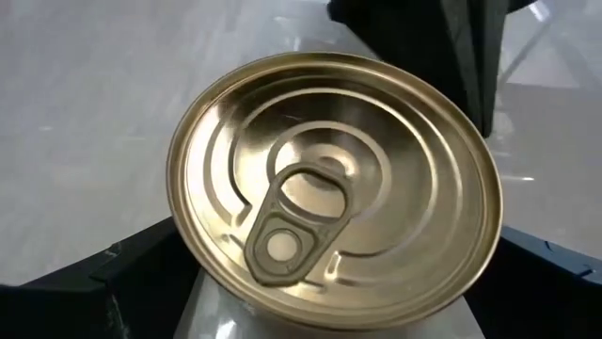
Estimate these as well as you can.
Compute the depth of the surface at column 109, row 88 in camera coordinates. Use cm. 14.5 centimetres
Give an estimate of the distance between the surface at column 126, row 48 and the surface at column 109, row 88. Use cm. 3.2 centimetres
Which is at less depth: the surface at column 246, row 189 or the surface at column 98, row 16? the surface at column 246, row 189
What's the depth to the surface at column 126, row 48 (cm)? 16.3 centimetres
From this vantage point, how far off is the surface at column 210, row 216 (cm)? 7.3 centimetres
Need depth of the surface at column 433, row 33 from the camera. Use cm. 10.6 centimetres
